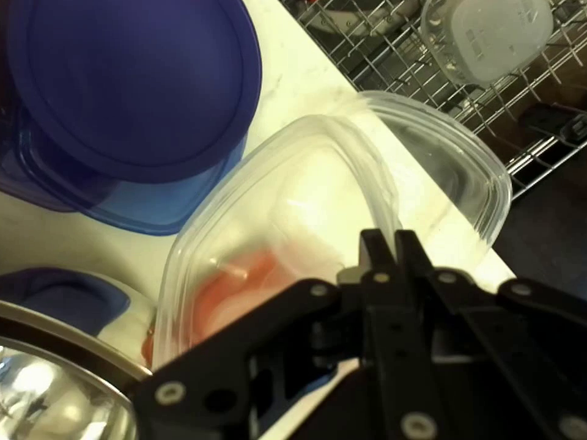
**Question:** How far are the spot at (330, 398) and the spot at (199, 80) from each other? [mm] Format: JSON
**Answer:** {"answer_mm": 328}

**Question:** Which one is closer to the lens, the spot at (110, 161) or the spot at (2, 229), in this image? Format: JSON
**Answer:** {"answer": "spot at (110, 161)"}

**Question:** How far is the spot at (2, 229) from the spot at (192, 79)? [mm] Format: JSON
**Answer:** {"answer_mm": 253}

